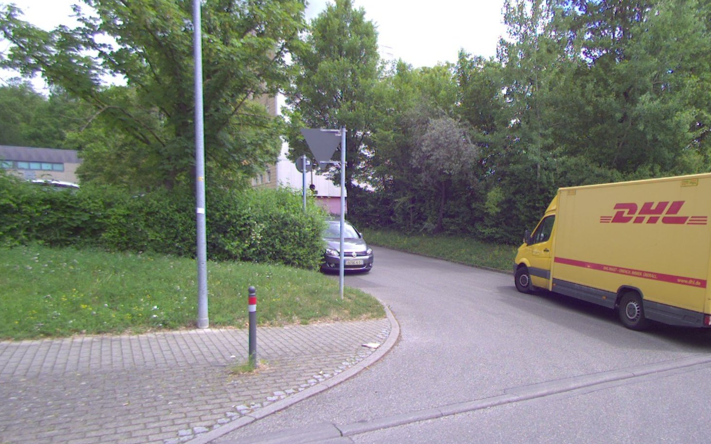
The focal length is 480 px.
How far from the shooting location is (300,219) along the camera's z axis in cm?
1189

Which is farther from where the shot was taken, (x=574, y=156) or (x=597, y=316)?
(x=574, y=156)

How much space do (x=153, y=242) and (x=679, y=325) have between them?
35.2 feet

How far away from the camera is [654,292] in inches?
307

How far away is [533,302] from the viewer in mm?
10823

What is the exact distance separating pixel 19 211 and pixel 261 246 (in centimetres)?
458

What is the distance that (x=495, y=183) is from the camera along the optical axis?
58.6ft

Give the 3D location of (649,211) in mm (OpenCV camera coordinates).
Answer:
(5169, -195, 8080)

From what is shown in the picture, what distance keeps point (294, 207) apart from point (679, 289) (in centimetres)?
854

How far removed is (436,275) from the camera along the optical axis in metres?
14.2

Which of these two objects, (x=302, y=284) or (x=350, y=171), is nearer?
(x=302, y=284)

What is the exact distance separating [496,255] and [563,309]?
756cm

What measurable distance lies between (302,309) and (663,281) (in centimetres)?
606

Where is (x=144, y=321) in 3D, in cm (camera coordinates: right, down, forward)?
(-292, 134, 690)

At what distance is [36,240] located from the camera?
960 centimetres

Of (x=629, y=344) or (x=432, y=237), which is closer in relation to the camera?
(x=629, y=344)

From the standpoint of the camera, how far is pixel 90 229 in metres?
10.2

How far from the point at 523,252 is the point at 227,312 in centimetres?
841

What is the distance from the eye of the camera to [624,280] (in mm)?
8570

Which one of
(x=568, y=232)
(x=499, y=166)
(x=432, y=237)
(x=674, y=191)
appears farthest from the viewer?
(x=432, y=237)

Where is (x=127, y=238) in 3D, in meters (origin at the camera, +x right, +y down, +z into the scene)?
(-4.70, 0.34, 10.37)

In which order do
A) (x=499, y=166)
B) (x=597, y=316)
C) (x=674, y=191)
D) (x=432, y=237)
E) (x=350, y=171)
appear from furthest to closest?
1. (x=350, y=171)
2. (x=432, y=237)
3. (x=499, y=166)
4. (x=597, y=316)
5. (x=674, y=191)

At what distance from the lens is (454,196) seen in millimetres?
22982
